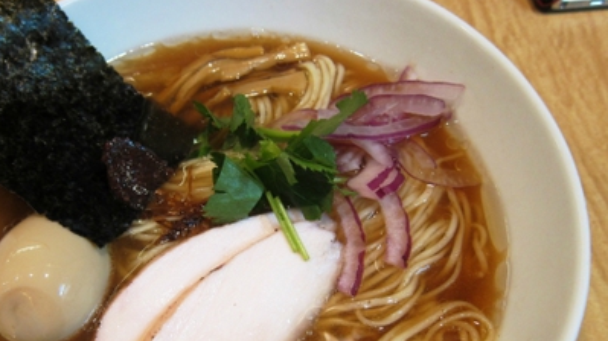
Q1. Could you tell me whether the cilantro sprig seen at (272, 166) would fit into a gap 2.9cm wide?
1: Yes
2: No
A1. 2: No

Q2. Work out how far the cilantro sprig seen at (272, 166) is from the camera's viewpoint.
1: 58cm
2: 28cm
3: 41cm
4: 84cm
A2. 2: 28cm

